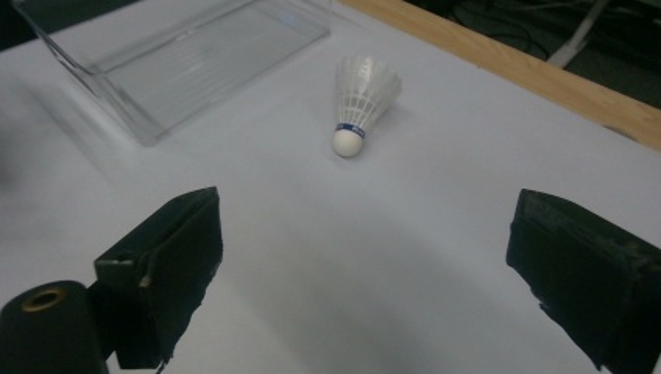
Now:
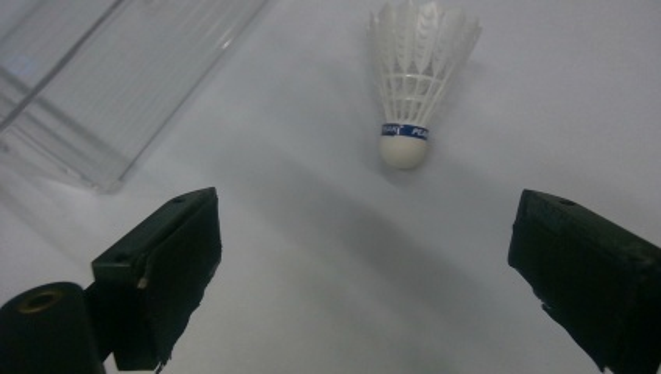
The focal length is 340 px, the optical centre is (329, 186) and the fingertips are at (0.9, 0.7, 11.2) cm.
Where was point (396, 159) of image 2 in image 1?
[342, 148]
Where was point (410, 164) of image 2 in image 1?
[351, 153]
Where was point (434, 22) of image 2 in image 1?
[369, 67]
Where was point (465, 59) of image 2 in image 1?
[392, 100]
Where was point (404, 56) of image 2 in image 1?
[351, 83]
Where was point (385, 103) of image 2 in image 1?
[339, 114]
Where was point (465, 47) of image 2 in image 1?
[389, 87]
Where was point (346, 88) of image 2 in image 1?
[319, 111]
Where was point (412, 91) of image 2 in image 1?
[354, 105]
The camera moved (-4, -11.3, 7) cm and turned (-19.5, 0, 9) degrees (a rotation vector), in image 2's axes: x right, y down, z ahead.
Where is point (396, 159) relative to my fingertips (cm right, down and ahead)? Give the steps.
Same point in image 1: (342, 148)
Lens distortion: small
Without the rotation = (342, 148) rotated by (19.5, 0, -9) degrees = (327, 20)
Shift in y = 20 - 159 = -139 px
Pixels from centre = 20 - 186 = -166 px
Depth = (focal length * move down - pixels from centre * move ahead) / shift = (340 * (-11.3) - (-166) * 7) / (-139) = (-3842 - (-1162)) / (-139) = -2680 / (-139) = 19.3 cm
Right of the camera = (x - centre x) * depth / focal length = (396 - 329) * 19.3 / 340 = 3.8 cm
Down from the camera = (y - centre y) * depth / focal length = (159 - 186) * 19.3 / 340 = -1.5 cm
From the fingertips = (right, down, depth) - fingertips = (3.8, -1.5, 19.3) - (0.9, 0.7, 11.2) = (2.9, -2.2, 8.1) cm
If I closed now, would that point be between the fingertips? no
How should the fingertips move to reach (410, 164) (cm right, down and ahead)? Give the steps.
Same point in image 1: (351, 153)
Lens distortion: small
Without the rotation = (351, 153) rotated by (19.5, 0, -9) degrees = (337, 24)
Shift in y = 24 - 164 = -140 px
Pixels from centre = 24 - 186 = -162 px
Depth = (focal length * move down - pixels from centre * move ahead) / shift = (340 * (-11.3) - (-162) * 7) / (-140) = (-3842 - (-1134)) / (-140) = -2708 / (-140) = 19.3 cm
Right of the camera = (x - centre x) * depth / focal length = (410 - 329) * 19.3 / 340 = 4.6 cm
Down from the camera = (y - centre y) * depth / focal length = (164 - 186) * 19.3 / 340 = -1.2 cm
From the fingertips = (right, down, depth) - fingertips = (4.6, -1.2, 19.3) - (0.9, 0.7, 11.2) = (3.7, -1.9, 8.1) cm
If I closed now, would that point be between the fingertips? no
